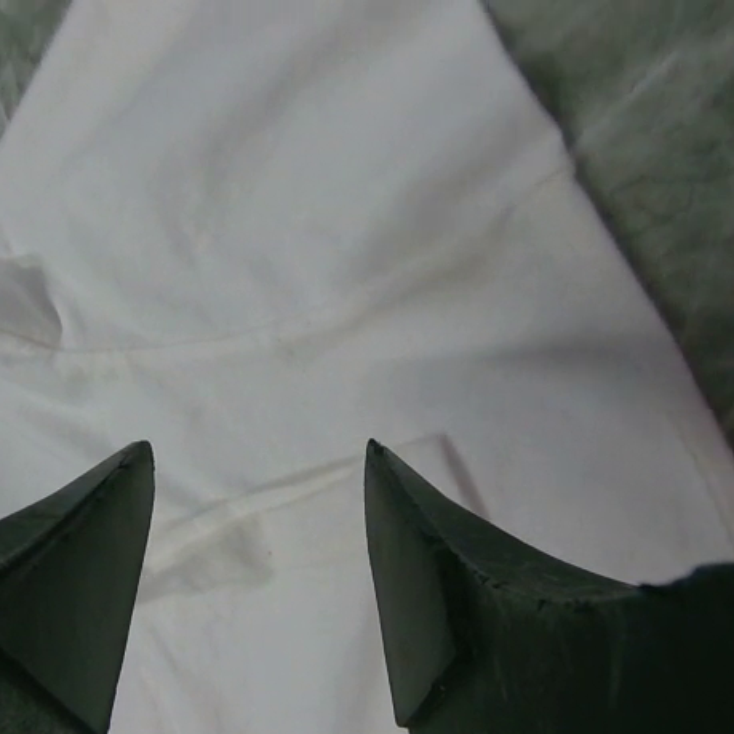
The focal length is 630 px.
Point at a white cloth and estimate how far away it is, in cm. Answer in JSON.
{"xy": [295, 231], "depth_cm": 20.3}
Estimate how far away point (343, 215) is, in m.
0.192
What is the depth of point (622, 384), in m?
0.163
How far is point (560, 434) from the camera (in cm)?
17.5
